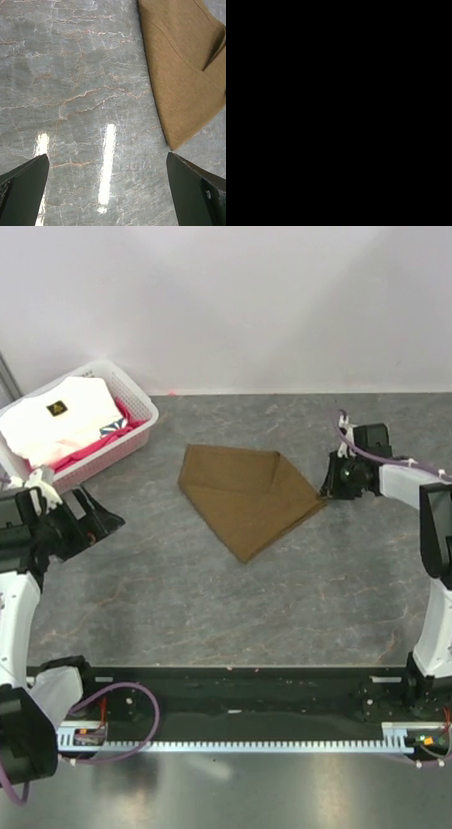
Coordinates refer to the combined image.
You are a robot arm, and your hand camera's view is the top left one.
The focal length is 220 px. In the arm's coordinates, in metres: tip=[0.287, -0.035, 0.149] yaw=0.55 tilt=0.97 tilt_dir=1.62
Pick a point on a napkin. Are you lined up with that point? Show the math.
Napkin: at (185, 71)
Going straight down, the gripper lands at: (42, 140)
Offset right in the image: about 0.278 m
Offset up in the image: about 0.116 m
Image right, in the arm's axes = (cos(yaw), sin(yaw)) = (cos(0.55), sin(0.55)) = (0.853, 0.523)
Image up, in the arm's axes = (-sin(yaw), cos(yaw)) = (-0.523, 0.853)
Move = offset right * image right + offset up * image up = 0.278 * (0.853, 0.523) + 0.116 * (-0.523, 0.853) = (0.176, 0.244) m
Target = tip + move = (0.287, -0.035) + (0.176, 0.244) = (0.463, 0.209) m
Distance to move = sqrt(0.176^2 + 0.244^2) = 0.301 m
Lined up (within 0.02 m)? 0.301 >= 0.02, so no
